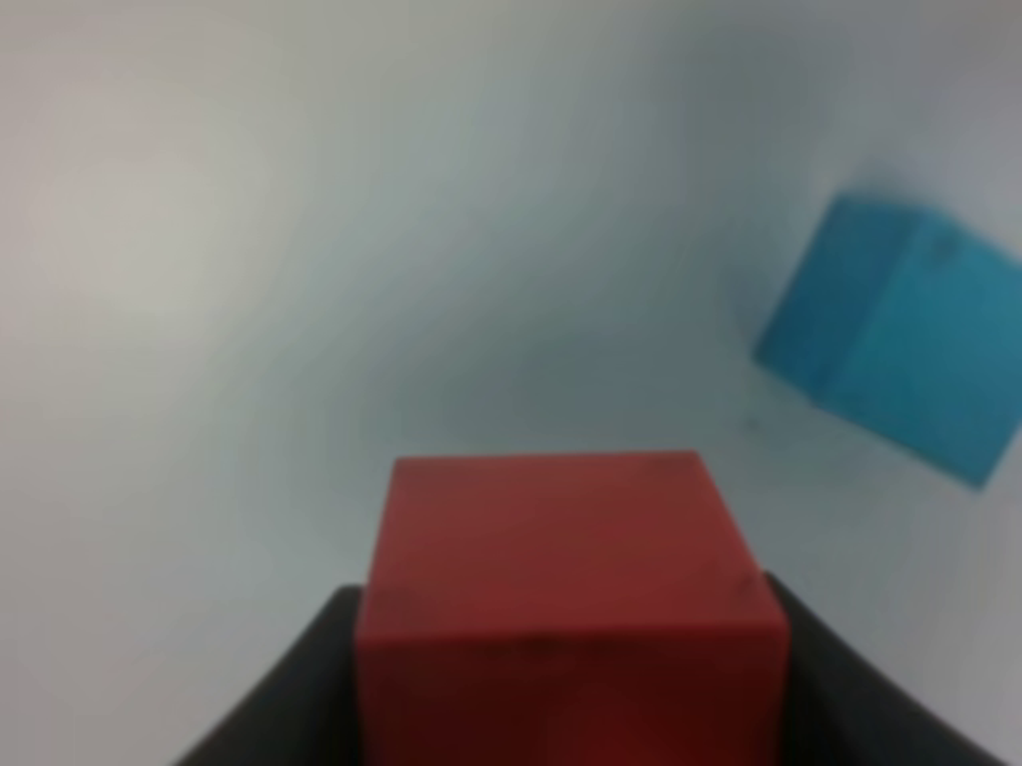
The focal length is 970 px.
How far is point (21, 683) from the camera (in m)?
0.223
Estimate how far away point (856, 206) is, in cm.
21.5
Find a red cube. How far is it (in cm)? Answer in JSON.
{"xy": [567, 605], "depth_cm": 10.9}
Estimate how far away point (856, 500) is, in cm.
24.1
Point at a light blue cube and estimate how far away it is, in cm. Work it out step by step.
Position in the image: (895, 335)
Opposite edges: (866, 427), (970, 231)
Span in the image = √((970 - 866)² + (427 - 231)²) = 222 px
Actual span ≈ 4.1 cm
Distance = focal length × actual span / span in the image = 970 × 4.1 / 222 = 17.9 cm
